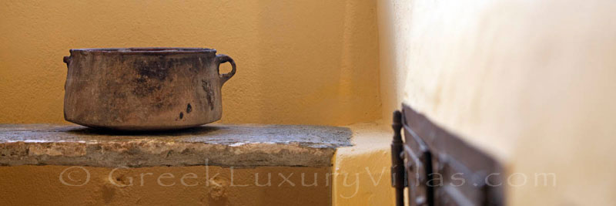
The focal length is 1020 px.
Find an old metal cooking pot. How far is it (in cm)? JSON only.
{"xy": [144, 88], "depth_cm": 169.2}
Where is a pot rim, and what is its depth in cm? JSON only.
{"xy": [146, 50], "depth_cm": 184.0}
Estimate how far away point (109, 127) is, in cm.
171.0
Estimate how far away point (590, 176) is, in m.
0.88
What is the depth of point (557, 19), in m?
0.92
